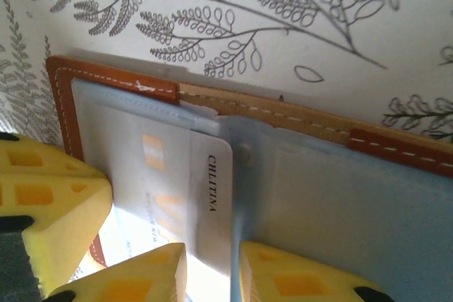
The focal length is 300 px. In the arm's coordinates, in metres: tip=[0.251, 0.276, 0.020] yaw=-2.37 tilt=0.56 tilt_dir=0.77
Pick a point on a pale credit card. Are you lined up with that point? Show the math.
Pale credit card: at (184, 180)
Where the gripper would land: (215, 252)
Offset right in the image ~ -0.011 m
Offset up in the image ~ 0.023 m
Image right, in the arm's axes = (cos(yaw), sin(yaw)) = (cos(-2.37), sin(-2.37)) = (-0.717, -0.697)
Image up, in the arm's axes = (-sin(yaw), cos(yaw)) = (0.697, -0.717)
Move = offset right * image right + offset up * image up = -0.011 * (-0.717, -0.697) + 0.023 * (0.697, -0.717) = (0.024, -0.009) m
Target = tip + move = (0.251, 0.276) + (0.024, -0.009) = (0.275, 0.267) m
Length of the move = sqrt(0.024**2 + (-0.009)**2) = 0.026 m
Lined up (within 0.02 m)? 0.026 >= 0.02, so no
